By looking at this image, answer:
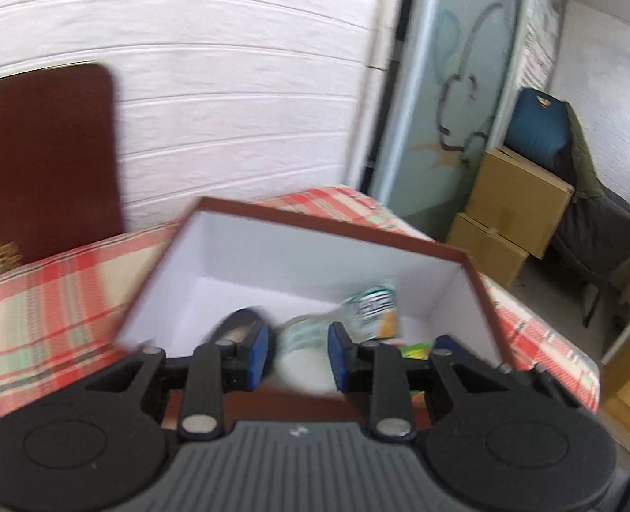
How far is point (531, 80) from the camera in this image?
1.163 m

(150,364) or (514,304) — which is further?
(514,304)

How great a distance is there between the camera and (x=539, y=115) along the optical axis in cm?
101.8

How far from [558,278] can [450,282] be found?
1664 millimetres

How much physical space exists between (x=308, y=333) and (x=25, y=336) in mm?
271

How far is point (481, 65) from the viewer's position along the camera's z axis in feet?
2.722

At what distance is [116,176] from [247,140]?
8.28 inches

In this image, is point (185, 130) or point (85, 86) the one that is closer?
point (85, 86)

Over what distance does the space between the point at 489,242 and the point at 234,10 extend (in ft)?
3.438

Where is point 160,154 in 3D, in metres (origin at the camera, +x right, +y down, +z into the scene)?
(-0.203, -0.135, 0.390)

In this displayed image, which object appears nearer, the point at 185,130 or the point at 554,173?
the point at 185,130

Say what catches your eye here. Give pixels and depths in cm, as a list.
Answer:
- checked tablecloth (40,304): 25.0 cm
- open box (331,225): 30.0 cm
- printed packet (373,309): 31.2 cm

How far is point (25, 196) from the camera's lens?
261 mm

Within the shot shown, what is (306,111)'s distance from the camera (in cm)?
52.6

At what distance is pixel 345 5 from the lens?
1.457ft

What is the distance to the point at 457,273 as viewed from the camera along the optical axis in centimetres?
31.4

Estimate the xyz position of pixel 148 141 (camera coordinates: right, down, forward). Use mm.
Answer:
(-212, -148, 368)

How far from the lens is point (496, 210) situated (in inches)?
40.97
